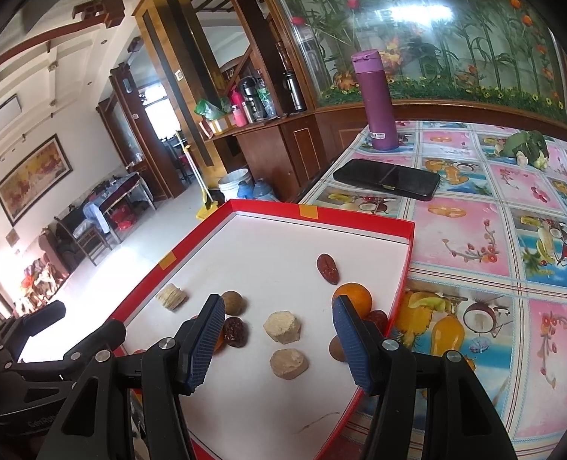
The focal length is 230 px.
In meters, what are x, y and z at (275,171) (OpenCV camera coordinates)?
(-0.060, -0.428, 1.656)

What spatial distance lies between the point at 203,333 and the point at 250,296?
13.6 centimetres

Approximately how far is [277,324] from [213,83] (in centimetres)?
225.6

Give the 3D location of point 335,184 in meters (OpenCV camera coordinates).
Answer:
(0.084, -0.074, 0.364)

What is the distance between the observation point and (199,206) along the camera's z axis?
2.658m

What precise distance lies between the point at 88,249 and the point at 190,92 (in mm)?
2718

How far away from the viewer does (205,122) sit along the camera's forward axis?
1761mm

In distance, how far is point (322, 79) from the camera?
4.066ft

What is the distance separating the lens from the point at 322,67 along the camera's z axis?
46.51 inches

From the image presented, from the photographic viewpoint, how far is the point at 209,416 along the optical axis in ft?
0.415

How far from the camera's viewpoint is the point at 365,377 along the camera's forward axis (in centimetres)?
6.4

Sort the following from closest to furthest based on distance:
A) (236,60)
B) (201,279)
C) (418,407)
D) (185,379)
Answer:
(185,379) → (418,407) → (201,279) → (236,60)

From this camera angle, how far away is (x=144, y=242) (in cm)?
241.4

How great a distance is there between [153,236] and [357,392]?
112.45 inches

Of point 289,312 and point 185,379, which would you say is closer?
point 185,379

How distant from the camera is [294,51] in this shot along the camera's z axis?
44.27 inches

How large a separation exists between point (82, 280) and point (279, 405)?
11.766ft

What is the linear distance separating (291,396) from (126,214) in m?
4.140

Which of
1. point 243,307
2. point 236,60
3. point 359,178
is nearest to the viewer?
point 243,307

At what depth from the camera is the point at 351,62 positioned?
105.3cm

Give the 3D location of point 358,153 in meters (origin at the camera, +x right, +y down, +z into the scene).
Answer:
(0.159, -0.163, 0.451)

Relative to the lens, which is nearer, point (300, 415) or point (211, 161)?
point (300, 415)

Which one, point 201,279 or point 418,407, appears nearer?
point 418,407
